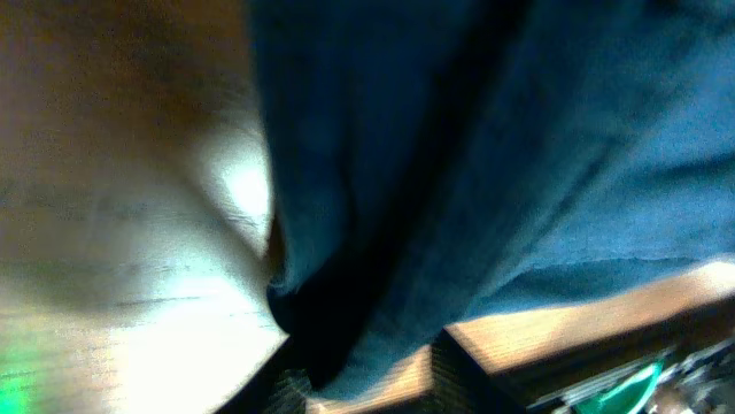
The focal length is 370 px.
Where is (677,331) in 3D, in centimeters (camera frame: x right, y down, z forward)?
(25.5, 10.3, 30.6)

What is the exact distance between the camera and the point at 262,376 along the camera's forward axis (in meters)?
0.064

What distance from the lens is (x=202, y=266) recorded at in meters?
0.068

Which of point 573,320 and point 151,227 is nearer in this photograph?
point 151,227

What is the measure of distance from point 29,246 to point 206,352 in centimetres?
4.8

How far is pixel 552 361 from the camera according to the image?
237mm

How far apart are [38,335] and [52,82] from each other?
0.164ft

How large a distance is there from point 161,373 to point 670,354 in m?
0.363

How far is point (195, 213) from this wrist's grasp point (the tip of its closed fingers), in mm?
56

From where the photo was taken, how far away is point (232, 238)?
6.6 cm

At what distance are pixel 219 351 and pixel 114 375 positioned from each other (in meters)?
0.022

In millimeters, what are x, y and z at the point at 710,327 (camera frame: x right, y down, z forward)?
(299, 105, 325)

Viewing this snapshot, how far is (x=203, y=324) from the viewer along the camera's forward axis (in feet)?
0.268

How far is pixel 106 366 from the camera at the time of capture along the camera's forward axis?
7.9 centimetres

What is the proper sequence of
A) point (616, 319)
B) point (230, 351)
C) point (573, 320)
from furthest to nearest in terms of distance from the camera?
point (616, 319), point (573, 320), point (230, 351)

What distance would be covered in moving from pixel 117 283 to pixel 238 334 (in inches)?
1.31

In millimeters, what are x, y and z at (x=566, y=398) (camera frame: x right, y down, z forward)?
(125, 121, 234)

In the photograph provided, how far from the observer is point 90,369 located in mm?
78

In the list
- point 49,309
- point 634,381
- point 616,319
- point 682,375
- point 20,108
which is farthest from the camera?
point 682,375

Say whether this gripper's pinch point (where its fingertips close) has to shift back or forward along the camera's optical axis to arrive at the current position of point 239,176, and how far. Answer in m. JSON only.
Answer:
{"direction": "back", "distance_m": 0.037}

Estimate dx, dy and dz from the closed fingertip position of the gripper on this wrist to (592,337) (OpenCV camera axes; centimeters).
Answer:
(14.6, 5.1, 14.6)

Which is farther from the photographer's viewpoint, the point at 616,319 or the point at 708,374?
the point at 708,374

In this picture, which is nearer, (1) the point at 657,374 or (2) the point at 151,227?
(2) the point at 151,227

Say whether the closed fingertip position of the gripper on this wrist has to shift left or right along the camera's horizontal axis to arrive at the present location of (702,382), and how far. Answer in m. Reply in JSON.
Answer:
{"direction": "right", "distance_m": 0.300}

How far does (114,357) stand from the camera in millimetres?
78

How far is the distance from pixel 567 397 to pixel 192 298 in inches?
9.72

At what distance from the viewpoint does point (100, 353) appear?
0.248ft
